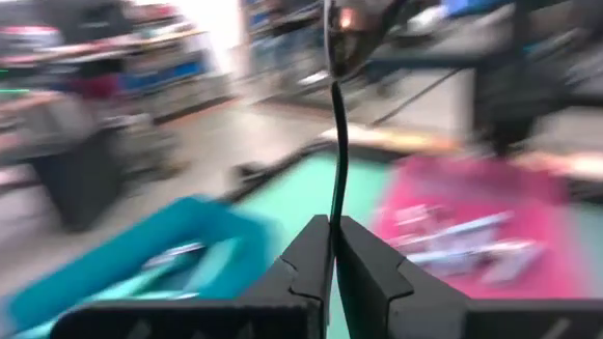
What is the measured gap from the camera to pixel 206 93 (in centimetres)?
480.2

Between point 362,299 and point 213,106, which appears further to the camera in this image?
point 213,106

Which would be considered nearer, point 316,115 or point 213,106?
point 316,115

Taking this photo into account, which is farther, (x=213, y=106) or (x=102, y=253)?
(x=213, y=106)

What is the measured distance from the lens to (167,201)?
8.170ft

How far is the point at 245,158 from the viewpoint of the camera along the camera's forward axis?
9.992ft

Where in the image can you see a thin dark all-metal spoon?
(337,105)

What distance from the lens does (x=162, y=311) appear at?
35mm

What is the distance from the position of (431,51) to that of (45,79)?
10.131 ft

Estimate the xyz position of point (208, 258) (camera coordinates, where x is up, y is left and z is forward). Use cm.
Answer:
(-12.4, 13.0, 46.4)

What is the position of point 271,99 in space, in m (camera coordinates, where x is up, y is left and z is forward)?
(0.996, 0.426, 4.748)

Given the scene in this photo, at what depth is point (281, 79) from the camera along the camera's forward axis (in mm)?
4722

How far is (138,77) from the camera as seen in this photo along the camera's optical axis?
346.1 cm

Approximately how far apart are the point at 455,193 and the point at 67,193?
7.642ft

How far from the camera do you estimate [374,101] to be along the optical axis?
374.7cm

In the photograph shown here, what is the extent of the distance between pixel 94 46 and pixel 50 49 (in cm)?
33.6

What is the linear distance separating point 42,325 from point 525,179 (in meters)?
0.649

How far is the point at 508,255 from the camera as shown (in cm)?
40.1
